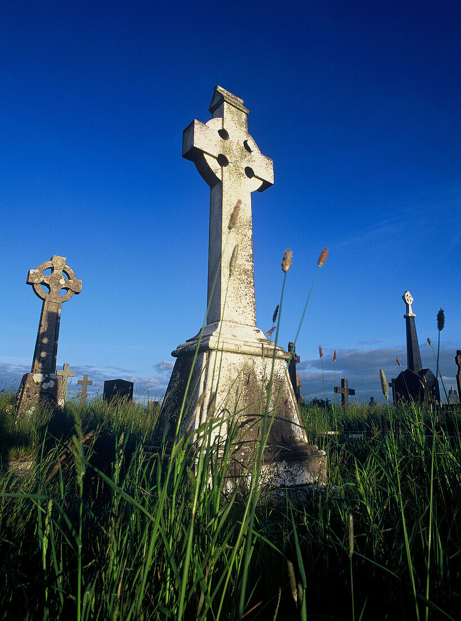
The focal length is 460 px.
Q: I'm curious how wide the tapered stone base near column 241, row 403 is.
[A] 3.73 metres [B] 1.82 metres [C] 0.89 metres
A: C
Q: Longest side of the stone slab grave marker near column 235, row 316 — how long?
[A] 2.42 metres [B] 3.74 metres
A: A
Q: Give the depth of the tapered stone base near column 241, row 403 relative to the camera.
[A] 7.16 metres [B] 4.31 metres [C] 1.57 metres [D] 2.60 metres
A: D
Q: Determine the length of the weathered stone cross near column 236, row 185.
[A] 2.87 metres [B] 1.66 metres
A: B
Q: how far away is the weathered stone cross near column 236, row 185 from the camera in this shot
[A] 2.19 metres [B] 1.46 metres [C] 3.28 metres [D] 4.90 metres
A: C
